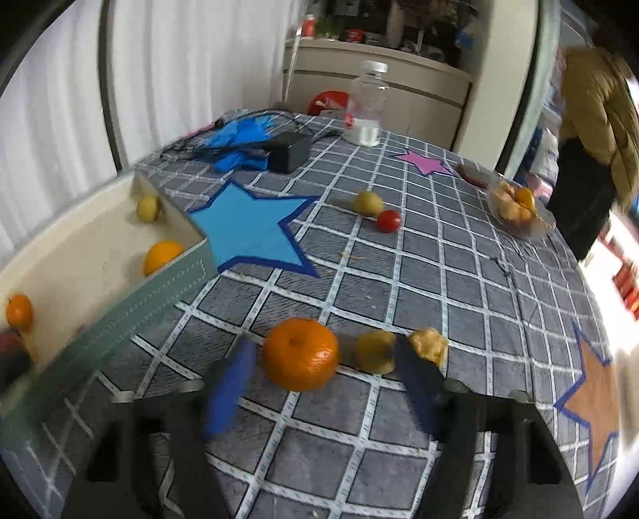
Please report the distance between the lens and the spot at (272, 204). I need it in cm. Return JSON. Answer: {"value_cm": 22.3}
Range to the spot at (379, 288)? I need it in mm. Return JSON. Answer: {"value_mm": 169}
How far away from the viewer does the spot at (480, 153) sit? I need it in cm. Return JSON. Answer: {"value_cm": 117.9}
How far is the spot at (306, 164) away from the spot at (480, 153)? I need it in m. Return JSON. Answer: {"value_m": 1.441}
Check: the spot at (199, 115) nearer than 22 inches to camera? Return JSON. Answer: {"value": false}
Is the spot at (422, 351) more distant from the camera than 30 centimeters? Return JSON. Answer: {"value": false}
